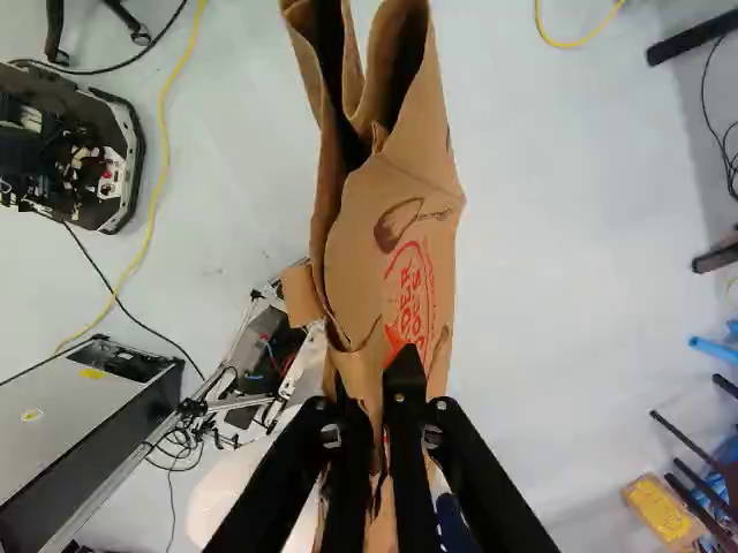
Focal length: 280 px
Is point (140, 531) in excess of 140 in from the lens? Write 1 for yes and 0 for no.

0

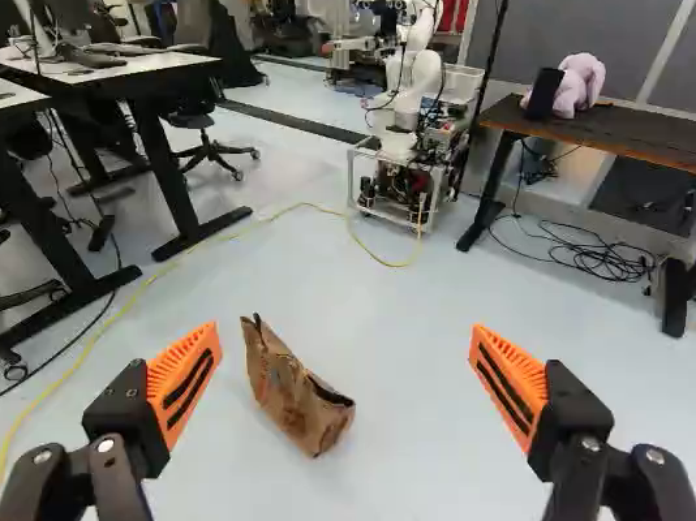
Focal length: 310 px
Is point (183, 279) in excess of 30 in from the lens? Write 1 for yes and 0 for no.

1

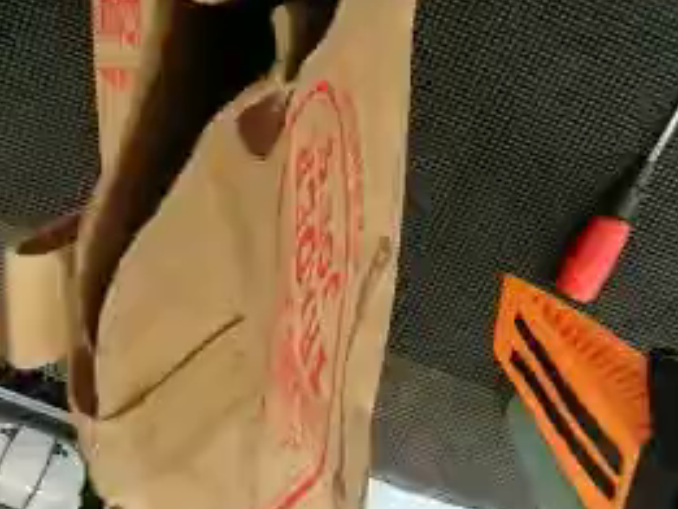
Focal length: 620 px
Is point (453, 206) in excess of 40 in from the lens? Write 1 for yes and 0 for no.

0

